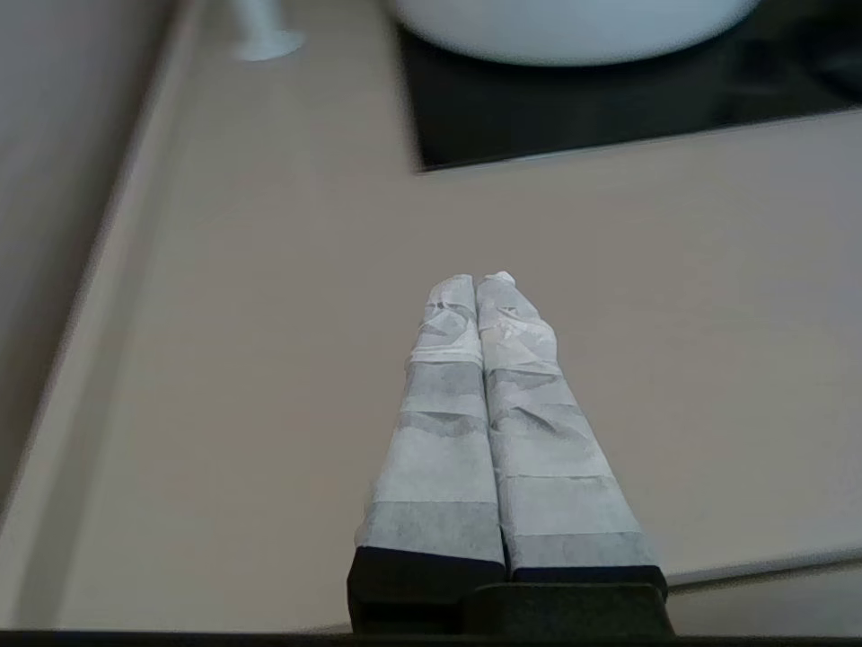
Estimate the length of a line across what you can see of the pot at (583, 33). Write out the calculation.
Actual size ≈ 24.1 cm
Edge pixels: (415, 33), (719, 33)
Apparent size = 719 - 415 = 304 px
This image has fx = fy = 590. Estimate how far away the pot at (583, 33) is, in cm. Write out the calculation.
Depth = focal length · actual size / apparent size = 590 · 24.1 / 304 = 46.8 cm
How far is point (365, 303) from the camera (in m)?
0.33
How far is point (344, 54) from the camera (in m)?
0.50
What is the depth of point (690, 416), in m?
0.27
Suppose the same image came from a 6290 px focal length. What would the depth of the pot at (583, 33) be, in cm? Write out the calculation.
Depth = focal length · actual size / apparent size = 6290 · 24.1 / 304 = 498.6 cm
